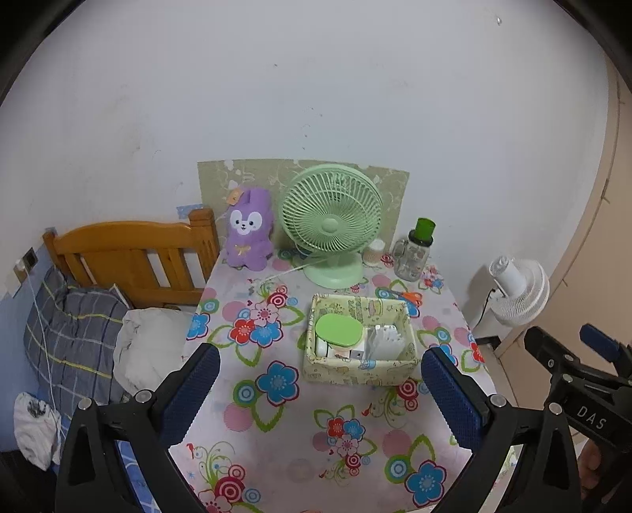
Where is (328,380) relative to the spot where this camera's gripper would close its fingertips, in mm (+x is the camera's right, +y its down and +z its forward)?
(19, 161, 296)

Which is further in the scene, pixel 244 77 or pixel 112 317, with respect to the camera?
pixel 112 317

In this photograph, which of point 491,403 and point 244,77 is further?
point 244,77

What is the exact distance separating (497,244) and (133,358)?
131.8 cm

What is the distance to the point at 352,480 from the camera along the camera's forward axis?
29.8 cm

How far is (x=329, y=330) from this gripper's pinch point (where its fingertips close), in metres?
0.350

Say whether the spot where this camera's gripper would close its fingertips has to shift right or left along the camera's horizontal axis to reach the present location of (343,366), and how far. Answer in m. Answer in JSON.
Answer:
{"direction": "right", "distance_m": 0.039}

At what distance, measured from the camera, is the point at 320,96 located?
47.6 centimetres

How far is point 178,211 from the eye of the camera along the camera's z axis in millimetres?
650

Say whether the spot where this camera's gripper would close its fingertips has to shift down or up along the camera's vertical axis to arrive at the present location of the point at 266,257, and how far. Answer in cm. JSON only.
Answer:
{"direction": "up", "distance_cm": 8.7}

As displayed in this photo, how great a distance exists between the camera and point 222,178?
1.975 ft

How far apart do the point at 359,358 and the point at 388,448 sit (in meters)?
0.197

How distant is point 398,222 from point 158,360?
0.795 metres

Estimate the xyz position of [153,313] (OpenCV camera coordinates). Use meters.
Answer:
(-0.489, 0.112, 0.589)

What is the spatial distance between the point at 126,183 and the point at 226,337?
1.962 feet

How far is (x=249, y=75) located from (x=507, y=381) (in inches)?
78.07

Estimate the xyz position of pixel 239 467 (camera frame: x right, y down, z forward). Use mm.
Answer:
(-133, 323, 299)

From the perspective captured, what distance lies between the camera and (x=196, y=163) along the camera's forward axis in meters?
0.562

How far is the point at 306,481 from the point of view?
29.4cm

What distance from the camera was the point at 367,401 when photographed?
0.416 metres

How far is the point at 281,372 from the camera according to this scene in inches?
17.88

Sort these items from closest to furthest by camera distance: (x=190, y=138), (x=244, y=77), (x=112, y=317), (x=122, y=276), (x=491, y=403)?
(x=491, y=403)
(x=244, y=77)
(x=190, y=138)
(x=112, y=317)
(x=122, y=276)

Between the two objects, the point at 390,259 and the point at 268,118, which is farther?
the point at 390,259

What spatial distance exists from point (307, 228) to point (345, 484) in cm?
49.3

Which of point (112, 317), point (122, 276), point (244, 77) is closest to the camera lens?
point (244, 77)

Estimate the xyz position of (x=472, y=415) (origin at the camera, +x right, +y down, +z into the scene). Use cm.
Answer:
(5.2, 4.8, 6.0)

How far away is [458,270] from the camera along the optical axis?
88.2 cm
